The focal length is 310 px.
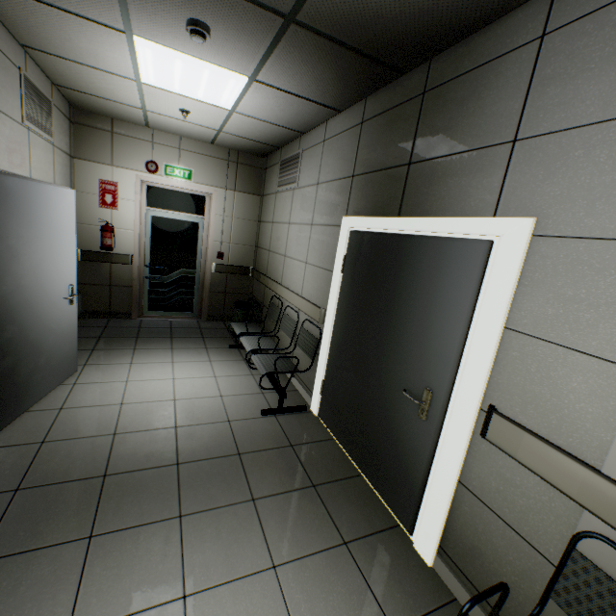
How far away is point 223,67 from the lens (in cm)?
279

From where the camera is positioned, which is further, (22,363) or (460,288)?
(22,363)

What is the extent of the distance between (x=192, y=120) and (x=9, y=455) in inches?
170

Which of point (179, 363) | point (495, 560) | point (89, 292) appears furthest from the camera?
point (89, 292)

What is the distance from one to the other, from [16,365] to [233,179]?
446cm

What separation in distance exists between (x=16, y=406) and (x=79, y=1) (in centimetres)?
318

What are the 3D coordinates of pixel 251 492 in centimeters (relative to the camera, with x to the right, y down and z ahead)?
(-43, 140, 235)

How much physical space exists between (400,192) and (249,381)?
114 inches

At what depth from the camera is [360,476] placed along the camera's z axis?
2674 millimetres

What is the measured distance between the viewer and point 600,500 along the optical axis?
124 cm

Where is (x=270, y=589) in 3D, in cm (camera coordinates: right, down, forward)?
(-21, 158, 173)

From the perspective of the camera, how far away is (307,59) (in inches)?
95.6

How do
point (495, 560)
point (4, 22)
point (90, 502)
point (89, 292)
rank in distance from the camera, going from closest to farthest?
point (495, 560), point (90, 502), point (4, 22), point (89, 292)

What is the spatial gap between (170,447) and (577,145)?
3357 mm

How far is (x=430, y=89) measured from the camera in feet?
7.24

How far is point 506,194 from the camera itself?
5.52 ft

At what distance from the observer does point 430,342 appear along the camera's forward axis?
2.06 m

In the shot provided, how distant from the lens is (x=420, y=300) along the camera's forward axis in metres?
2.16

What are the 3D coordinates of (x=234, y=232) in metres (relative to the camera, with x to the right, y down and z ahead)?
(-1.45, -1.49, 6.07)

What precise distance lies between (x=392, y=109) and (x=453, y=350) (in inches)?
81.0

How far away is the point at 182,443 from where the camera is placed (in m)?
2.75

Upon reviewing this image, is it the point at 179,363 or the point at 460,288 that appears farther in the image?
the point at 179,363

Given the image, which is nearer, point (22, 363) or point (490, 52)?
point (490, 52)
